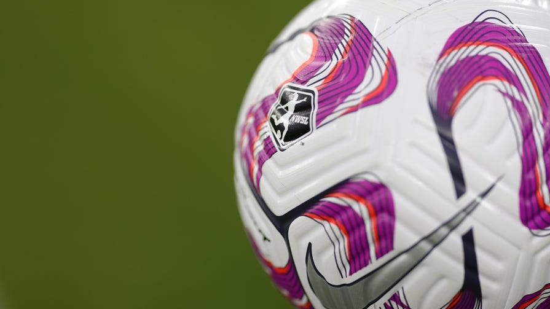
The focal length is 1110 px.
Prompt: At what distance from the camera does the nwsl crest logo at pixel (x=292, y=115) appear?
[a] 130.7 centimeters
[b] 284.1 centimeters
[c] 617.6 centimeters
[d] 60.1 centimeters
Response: [d]

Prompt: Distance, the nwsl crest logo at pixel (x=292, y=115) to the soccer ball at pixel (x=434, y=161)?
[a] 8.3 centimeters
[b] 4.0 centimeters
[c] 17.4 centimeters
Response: [a]

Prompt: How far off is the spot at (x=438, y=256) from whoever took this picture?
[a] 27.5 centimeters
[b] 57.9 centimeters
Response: [b]

